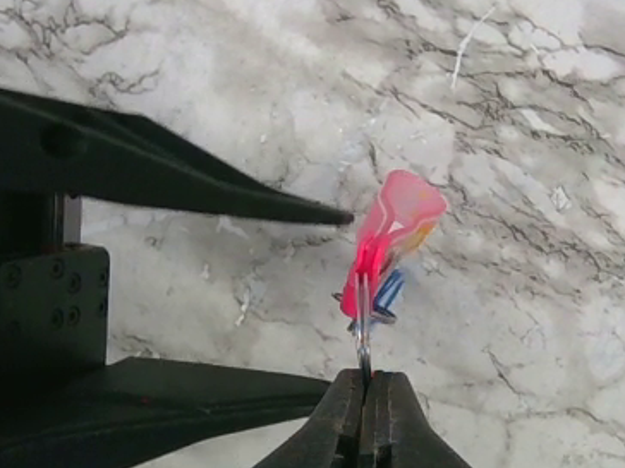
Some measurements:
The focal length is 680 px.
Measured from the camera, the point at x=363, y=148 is 32.3 cm away.
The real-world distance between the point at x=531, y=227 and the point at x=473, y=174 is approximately 3.7 cm.
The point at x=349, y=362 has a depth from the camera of 32.7 cm.
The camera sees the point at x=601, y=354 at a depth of 30.4 cm.
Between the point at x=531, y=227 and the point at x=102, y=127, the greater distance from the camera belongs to the point at x=531, y=227.
